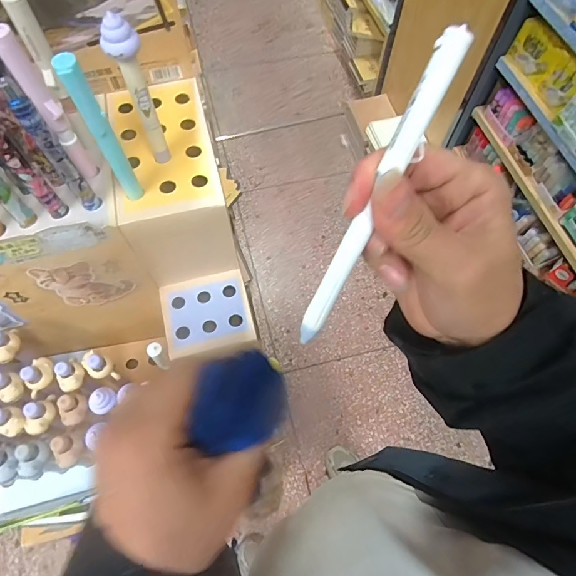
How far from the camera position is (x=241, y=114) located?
6.445ft

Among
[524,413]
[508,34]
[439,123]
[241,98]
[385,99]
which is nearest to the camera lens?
[524,413]

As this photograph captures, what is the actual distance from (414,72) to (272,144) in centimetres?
64.6

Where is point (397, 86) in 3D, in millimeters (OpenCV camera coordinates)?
(465, -855, 1704)

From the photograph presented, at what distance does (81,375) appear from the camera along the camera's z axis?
1.020 ft

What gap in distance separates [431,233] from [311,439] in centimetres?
135.6

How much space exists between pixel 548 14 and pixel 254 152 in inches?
47.03

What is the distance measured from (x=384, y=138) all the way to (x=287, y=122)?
1.559 feet

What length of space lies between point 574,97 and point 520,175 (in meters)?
0.254

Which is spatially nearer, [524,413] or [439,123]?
[524,413]

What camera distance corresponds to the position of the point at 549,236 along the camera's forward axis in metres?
1.125

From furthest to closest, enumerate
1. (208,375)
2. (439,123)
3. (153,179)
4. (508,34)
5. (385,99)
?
(385,99), (439,123), (508,34), (153,179), (208,375)

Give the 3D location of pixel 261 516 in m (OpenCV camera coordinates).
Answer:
(-0.027, 0.231, 0.407)

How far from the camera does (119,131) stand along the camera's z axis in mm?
293

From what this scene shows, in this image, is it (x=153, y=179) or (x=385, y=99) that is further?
(x=385, y=99)

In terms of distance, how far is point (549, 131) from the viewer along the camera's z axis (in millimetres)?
1034

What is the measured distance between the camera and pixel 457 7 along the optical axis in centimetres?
123.6

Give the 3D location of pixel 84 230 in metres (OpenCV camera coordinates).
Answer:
(-0.128, -0.036, 0.253)

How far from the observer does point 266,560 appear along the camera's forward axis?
369mm

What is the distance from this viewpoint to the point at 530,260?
1.192m

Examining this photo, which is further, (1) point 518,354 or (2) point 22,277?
(2) point 22,277

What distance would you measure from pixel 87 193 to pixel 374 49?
1983mm

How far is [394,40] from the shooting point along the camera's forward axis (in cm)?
162.8
